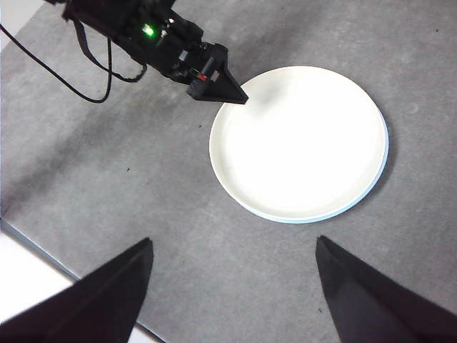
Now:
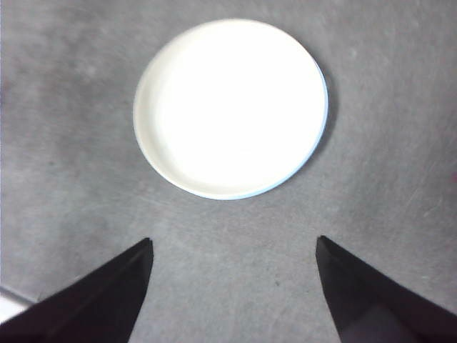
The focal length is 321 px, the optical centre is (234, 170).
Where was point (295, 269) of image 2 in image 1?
hidden
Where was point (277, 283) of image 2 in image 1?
[320, 310]
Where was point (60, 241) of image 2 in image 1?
[125, 238]
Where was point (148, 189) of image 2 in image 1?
[210, 204]
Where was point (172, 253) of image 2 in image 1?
[223, 264]
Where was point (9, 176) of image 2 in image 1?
[90, 174]
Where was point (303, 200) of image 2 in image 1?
[353, 235]
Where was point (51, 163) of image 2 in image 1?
[128, 168]
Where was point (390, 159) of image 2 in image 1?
[444, 210]
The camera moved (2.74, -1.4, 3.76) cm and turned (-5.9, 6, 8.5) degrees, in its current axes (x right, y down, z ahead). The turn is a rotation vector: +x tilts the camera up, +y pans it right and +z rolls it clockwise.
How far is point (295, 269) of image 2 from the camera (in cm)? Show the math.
Same point in image 1: hidden, so can't triangulate
Estimated depth ≈ 30.9 cm
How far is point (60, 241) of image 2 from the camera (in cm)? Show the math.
Same point in image 1: (125, 238)
Lens distortion: small
Without the rotation = (125, 238) rotated by (5.9, -6, -8.5) degrees = (98, 224)
Disparity in x = 98 - 60 = 38 px
Pixels from centre = 98 - 234 = -136 px
Depth = (focal length * move right - pixels from centre * move ahead) / disparity = (321 * 2.74 - (-136) * 3.76) / 38 = (879.54 - (-511.36)) / 38 = 1390.9 / 38 = 36.6 cm
